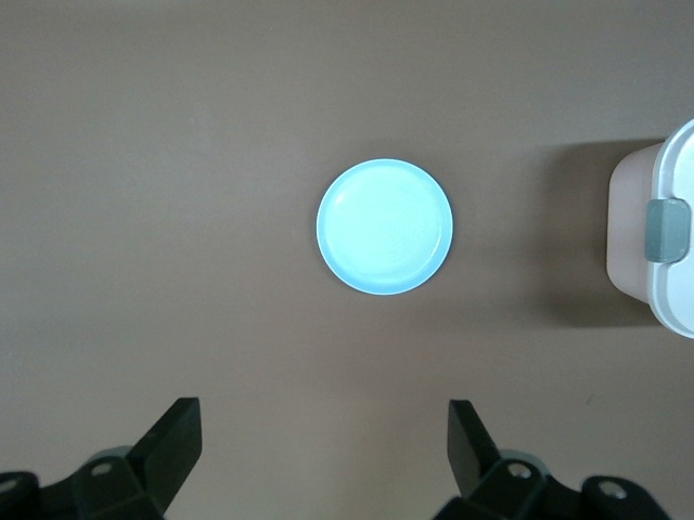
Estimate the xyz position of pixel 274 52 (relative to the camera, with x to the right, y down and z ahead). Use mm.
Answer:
(-103, -288, 567)

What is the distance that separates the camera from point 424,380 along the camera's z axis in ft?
2.04

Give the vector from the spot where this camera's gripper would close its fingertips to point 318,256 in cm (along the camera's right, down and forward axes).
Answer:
(-3.6, -7.4, 44.0)

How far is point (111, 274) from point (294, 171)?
316mm

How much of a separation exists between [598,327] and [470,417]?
1.848 ft

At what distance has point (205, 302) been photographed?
622 mm

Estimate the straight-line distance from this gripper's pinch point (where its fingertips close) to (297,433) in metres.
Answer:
0.52

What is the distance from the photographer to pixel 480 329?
1.992ft

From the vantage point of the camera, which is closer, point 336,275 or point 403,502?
point 336,275

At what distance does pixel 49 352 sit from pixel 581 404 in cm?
81.3

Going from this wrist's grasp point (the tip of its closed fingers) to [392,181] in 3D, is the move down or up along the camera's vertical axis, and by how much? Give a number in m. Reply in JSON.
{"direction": "up", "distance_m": 0.176}

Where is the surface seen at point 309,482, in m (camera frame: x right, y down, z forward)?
(-0.064, 0.342, 0.655)

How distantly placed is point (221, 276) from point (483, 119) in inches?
16.87

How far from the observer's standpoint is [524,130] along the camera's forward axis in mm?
565

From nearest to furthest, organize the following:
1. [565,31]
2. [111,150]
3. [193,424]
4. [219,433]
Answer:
[193,424], [565,31], [111,150], [219,433]

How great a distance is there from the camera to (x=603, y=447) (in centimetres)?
62.3

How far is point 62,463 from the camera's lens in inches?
26.47

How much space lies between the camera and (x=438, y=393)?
2.047 ft

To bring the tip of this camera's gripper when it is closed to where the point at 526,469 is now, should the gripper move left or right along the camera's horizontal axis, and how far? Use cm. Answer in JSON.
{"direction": "right", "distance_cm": 5.4}

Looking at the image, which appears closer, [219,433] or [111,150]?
[111,150]

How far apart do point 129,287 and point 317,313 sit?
0.933 ft

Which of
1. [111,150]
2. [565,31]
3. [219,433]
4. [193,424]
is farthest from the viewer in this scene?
[219,433]

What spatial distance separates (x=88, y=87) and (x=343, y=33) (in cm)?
36.5

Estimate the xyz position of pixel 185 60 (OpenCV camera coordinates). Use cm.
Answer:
(-22.7, -28.2, 57.5)

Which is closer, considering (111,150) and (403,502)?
(111,150)

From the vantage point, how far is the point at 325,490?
65.6 centimetres

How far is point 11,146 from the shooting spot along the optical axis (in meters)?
0.60
